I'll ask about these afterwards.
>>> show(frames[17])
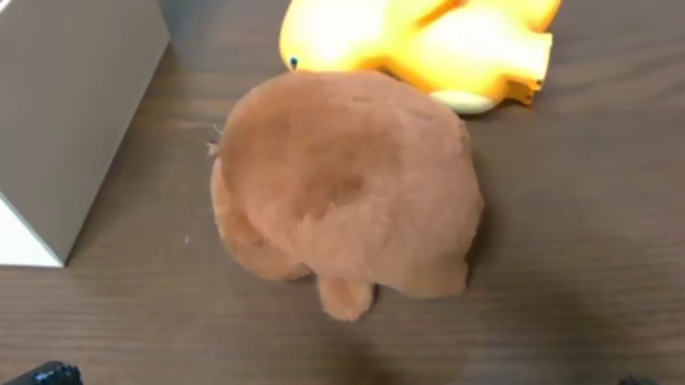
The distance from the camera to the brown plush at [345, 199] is 190 mm.
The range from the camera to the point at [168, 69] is 357 mm.
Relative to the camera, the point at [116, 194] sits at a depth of 292 mm.
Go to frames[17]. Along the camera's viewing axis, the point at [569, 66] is 327 mm out.
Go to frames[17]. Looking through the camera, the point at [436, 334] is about 227 mm away.
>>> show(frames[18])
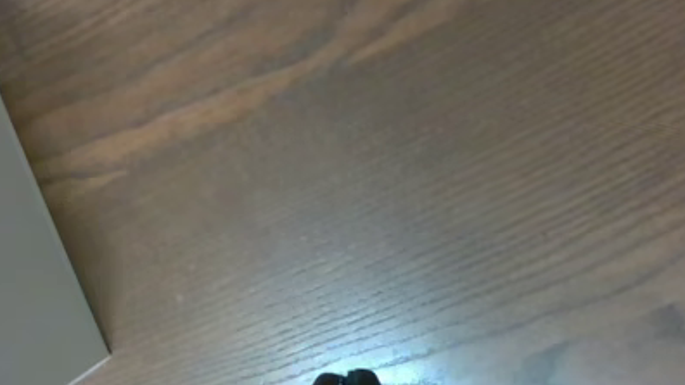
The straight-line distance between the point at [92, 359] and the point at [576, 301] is 272 mm.
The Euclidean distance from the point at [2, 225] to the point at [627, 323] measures 331 mm.
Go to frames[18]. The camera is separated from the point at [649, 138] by 279 mm.
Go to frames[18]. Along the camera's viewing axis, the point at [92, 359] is 320 mm out.
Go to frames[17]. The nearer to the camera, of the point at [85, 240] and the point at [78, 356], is the point at [78, 356].
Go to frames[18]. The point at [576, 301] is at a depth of 291 mm.
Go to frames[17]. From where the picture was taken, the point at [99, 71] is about 296 mm away.
